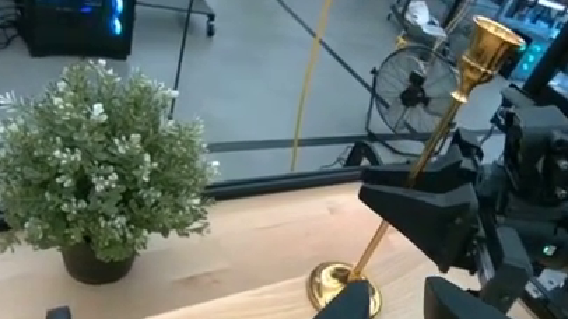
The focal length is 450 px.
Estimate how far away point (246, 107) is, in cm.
252.8
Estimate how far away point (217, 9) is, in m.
3.36
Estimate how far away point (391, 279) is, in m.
0.43
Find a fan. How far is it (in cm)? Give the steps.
Position in the image: (417, 77)
Endpoints: (388, 127), (435, 54)
Apparent span = √((435 − 388)² + (127 − 54)²) = 87 px
Physical span ≈ 53.7 cm
Depth = focal length × physical span ÷ apparent span = 450 × 53.7 ÷ 87 = 277.8 cm
